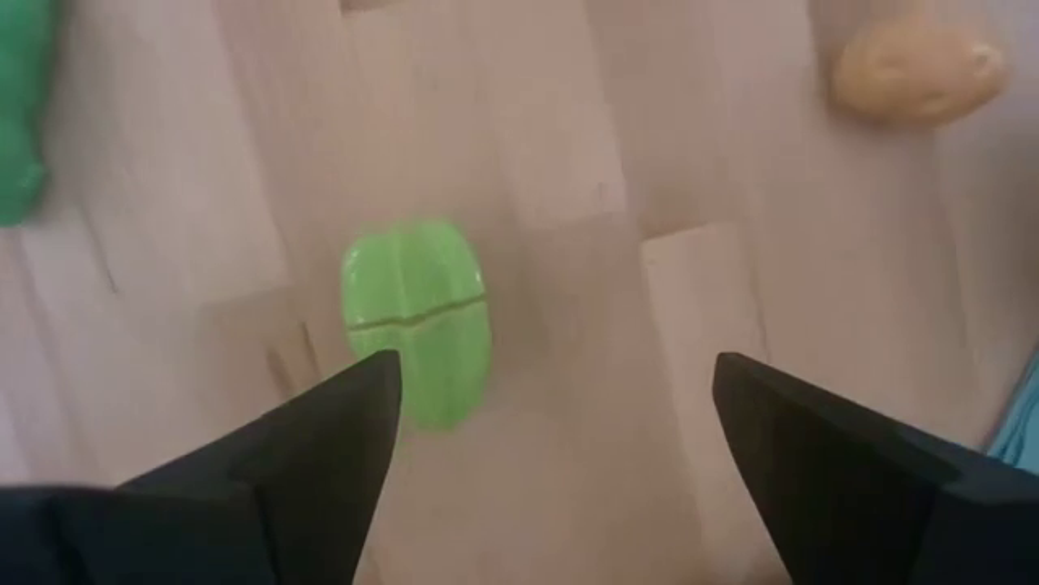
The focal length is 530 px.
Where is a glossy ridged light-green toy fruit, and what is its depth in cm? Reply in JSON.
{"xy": [413, 281], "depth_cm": 18.3}
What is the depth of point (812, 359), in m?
0.222
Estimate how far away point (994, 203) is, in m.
0.221
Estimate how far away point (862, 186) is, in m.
0.218
